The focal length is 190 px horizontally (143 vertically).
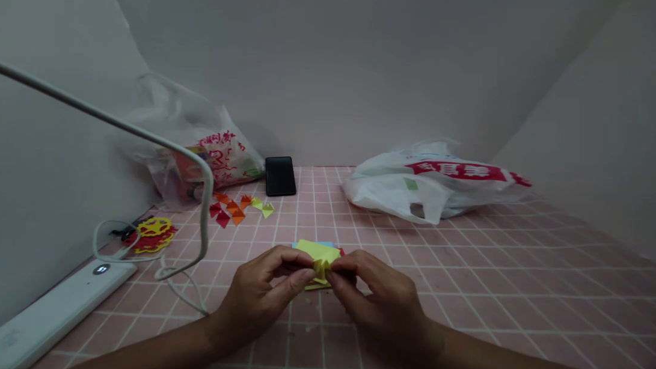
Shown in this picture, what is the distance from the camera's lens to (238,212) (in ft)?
1.24

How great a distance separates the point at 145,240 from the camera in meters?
0.29

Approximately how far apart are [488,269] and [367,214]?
8.34 inches

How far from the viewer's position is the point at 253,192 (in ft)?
1.55

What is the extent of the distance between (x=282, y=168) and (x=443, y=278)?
17.38 inches

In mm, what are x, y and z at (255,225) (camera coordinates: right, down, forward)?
(-153, 115, 368)

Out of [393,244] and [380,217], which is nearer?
[393,244]

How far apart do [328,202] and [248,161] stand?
0.24m

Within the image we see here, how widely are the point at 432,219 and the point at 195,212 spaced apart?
48.4cm

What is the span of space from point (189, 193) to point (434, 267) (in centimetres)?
50.9

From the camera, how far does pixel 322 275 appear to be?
7.79 inches

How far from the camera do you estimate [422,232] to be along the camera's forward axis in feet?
1.30

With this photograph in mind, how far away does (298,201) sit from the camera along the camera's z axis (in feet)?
1.48

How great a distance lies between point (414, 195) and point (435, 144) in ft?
1.03

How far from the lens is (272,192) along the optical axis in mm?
464

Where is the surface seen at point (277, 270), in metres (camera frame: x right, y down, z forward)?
(-0.061, 0.140, 0.215)

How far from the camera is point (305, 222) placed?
1.270 feet

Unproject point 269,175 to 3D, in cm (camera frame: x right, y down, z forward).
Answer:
(-16.2, -3.4, 49.8)

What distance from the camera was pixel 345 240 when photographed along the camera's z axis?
0.35 meters
